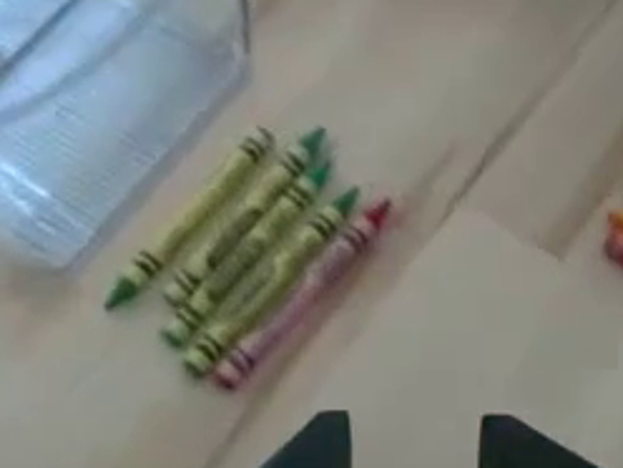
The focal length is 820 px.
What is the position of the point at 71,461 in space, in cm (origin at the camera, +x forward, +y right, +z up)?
(27.4, -8.1, -7.7)

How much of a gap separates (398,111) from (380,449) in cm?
13.6

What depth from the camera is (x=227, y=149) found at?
0.33 meters

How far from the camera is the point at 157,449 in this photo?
273mm

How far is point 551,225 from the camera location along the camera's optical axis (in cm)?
29.7

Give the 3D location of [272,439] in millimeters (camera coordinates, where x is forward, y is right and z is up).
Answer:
(270, -13, -69)

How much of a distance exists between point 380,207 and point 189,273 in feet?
0.24

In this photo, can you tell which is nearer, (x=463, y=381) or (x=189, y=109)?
(x=463, y=381)

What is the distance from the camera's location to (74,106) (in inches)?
13.73

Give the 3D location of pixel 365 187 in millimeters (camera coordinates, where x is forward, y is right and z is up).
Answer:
(314, 21, 17)

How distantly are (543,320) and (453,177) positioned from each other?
6.6 cm

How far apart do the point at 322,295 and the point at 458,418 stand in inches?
2.58

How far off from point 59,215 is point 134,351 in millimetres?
68

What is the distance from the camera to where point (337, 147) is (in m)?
0.33

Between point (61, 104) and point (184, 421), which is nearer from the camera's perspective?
point (184, 421)

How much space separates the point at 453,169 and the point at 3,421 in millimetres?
188

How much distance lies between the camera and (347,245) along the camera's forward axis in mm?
297

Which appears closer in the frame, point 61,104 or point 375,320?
point 375,320

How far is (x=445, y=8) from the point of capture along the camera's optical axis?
0.35 meters

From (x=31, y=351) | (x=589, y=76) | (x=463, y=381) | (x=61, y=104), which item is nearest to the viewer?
(x=463, y=381)

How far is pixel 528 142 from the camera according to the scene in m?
0.32

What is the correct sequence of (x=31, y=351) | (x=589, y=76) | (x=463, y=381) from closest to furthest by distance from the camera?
(x=463, y=381), (x=31, y=351), (x=589, y=76)

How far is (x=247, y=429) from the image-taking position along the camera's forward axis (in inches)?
10.73
